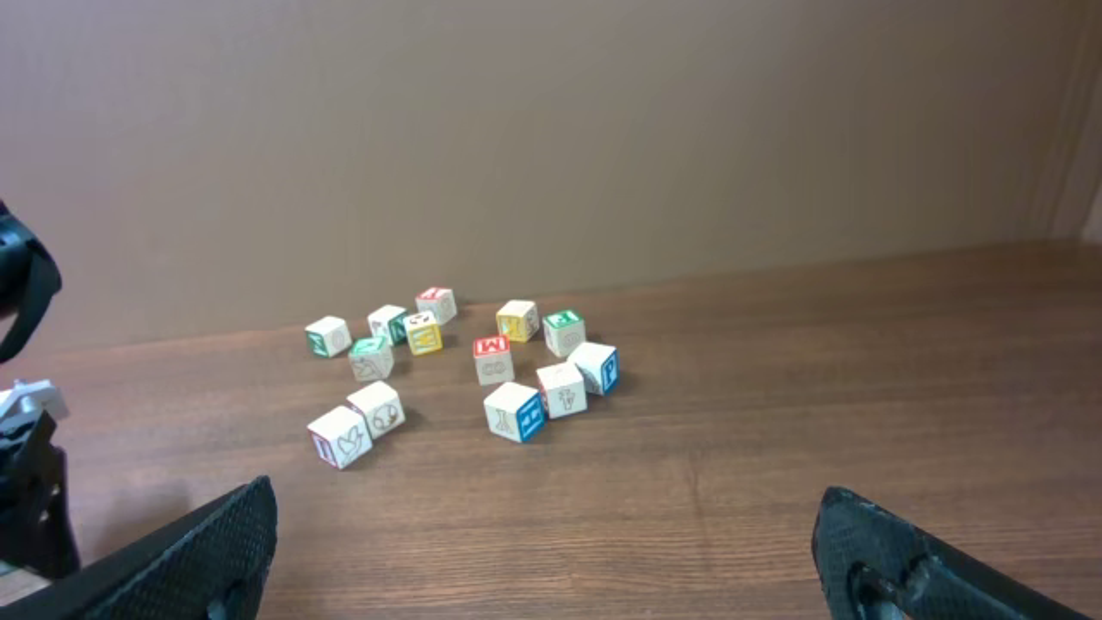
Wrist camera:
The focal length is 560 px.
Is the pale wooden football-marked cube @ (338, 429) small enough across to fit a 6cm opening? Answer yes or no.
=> Yes.
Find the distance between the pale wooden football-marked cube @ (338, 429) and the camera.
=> 40.6cm.
